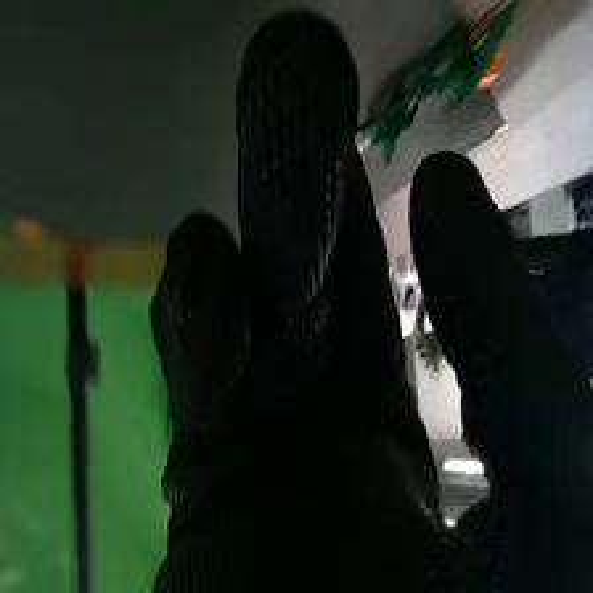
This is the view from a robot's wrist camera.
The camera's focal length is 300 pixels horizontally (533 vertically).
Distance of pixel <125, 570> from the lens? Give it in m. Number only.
1.111
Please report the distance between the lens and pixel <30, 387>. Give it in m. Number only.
0.917
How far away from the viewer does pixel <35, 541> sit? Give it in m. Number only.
0.897
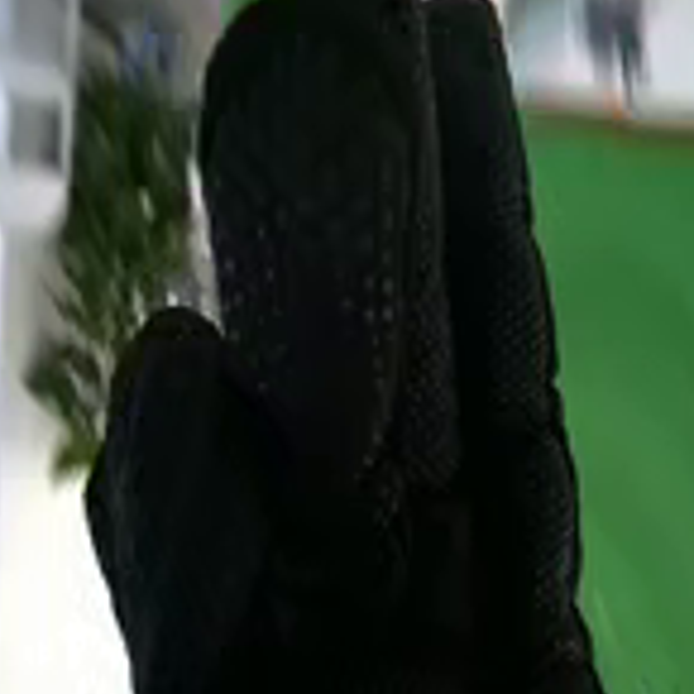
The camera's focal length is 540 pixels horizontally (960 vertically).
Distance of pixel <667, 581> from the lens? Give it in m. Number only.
1.138
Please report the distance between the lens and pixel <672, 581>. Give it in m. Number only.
1.137
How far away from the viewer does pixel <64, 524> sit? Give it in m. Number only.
2.764
